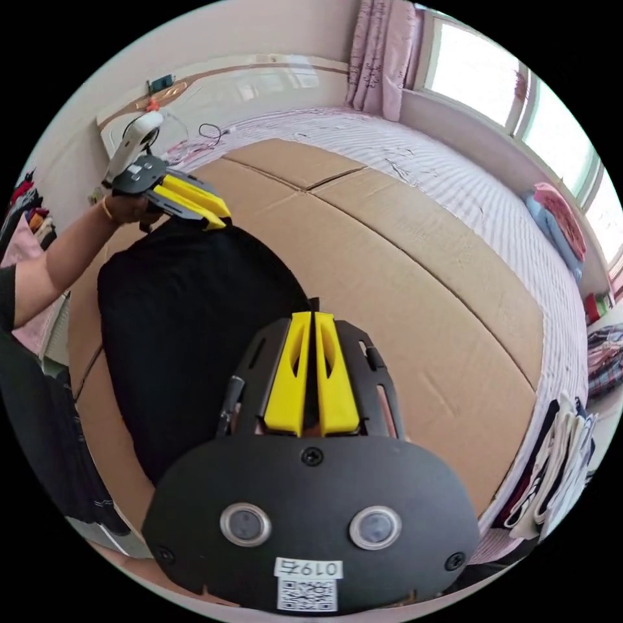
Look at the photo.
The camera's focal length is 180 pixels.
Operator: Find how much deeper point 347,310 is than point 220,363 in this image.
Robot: The depth gap between point 220,363 and the farther point 347,310 is 6.2 cm.
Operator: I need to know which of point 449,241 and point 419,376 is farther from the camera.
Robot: Of point 449,241 and point 419,376, the more distant from the viewpoint is point 449,241.
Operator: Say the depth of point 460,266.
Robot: From where the picture was taken, point 460,266 is about 35.5 cm away.
